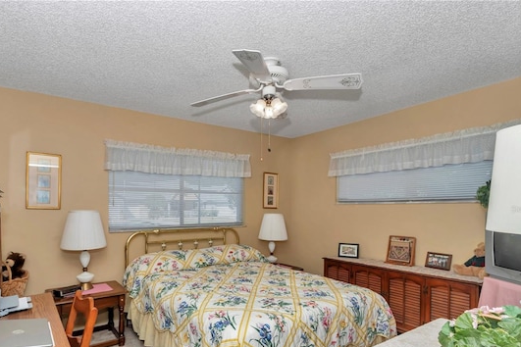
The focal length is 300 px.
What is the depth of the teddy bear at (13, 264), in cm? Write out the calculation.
Edge pixels: (13, 251), (13, 279)
Physical size ≈ 26.4 cm
Size in pixels = 279 − 251 = 28 px
Distance = focal length × physical size / size in pixels = 300 × 26.4 / 28 = 282.9 cm
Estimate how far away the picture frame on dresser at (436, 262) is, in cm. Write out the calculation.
Edge pixels: (425, 258), (451, 262)
Physical size ≈ 28.5 cm
Size in pixels = √((451 − 425)² + (262 − 258)²) = 26 px
Distance = focal length × physical size / size in pixels = 300 × 28.5 / 26 = 328.8 cm
